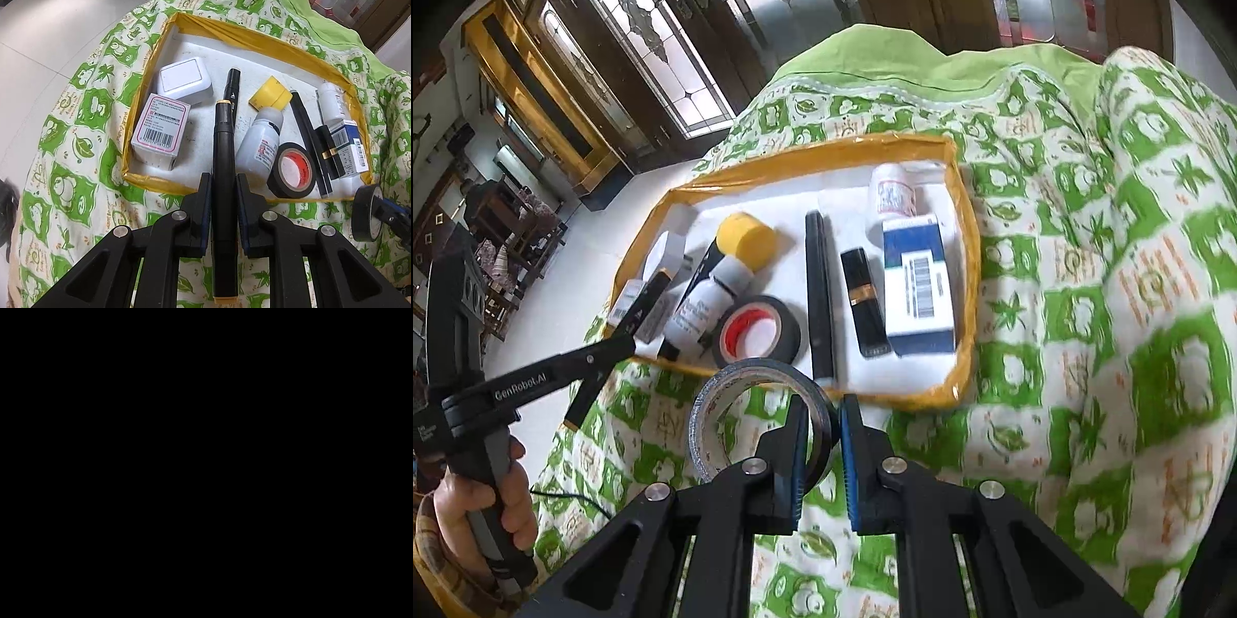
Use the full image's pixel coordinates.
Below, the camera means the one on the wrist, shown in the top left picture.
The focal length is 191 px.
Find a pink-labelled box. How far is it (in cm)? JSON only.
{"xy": [160, 132], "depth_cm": 13.3}
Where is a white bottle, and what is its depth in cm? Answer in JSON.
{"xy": [261, 144], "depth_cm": 16.1}
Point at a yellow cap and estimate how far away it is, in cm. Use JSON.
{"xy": [270, 94], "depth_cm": 19.0}
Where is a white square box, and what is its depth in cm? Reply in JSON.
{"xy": [184, 80], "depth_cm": 16.1}
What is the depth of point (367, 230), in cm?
11.0
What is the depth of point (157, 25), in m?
0.215
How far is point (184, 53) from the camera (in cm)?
21.8
